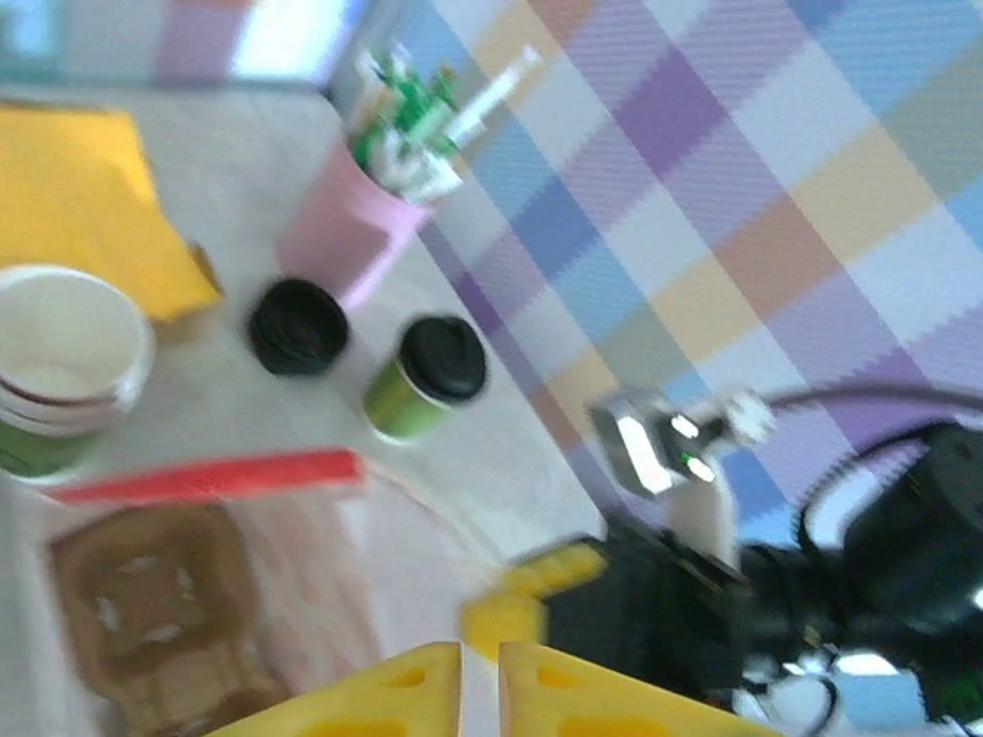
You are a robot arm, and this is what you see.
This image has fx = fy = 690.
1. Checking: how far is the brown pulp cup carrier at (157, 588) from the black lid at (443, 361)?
28.0 cm
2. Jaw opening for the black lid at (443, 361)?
7.5 cm
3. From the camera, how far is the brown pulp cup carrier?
39.6 cm
